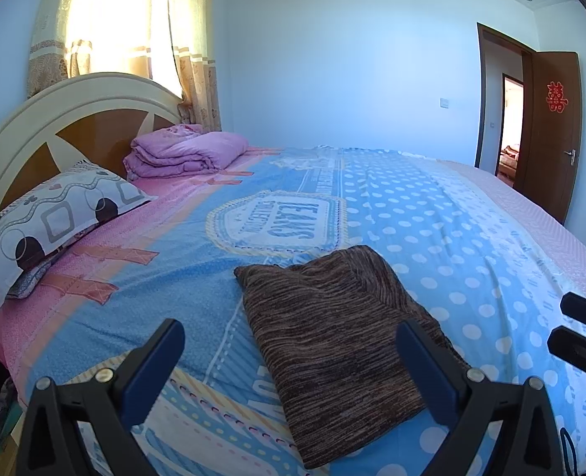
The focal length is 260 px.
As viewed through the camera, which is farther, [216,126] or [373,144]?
[373,144]

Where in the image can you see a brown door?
[549,131]

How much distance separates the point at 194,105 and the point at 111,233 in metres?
1.196

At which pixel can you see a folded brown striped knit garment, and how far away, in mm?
(337, 347), 240 mm

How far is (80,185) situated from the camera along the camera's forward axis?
18.81 inches

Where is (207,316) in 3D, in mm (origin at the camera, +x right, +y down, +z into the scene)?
(-112, 102, 308)

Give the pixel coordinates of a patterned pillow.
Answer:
[54, 222]

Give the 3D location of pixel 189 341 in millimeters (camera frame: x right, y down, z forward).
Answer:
(-123, 123, 269)

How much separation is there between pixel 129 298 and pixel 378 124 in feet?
7.846

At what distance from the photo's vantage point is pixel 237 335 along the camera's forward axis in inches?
11.14

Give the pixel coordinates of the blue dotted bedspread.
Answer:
[441,231]

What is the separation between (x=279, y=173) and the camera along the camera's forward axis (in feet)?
2.996

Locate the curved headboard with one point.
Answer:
[45,122]

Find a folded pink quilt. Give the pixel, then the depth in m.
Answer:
(187, 156), 0.962 m

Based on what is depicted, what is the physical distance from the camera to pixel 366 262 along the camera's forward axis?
0.355m

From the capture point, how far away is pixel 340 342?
245 mm

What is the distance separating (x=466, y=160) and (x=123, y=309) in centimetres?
285.3

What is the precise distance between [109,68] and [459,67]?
2.763 m

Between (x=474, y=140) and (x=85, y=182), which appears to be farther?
(x=474, y=140)

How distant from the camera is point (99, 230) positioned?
52.3 centimetres

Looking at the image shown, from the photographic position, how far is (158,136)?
1.021 meters

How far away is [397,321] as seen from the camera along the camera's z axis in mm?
267

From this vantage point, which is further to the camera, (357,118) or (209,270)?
(357,118)
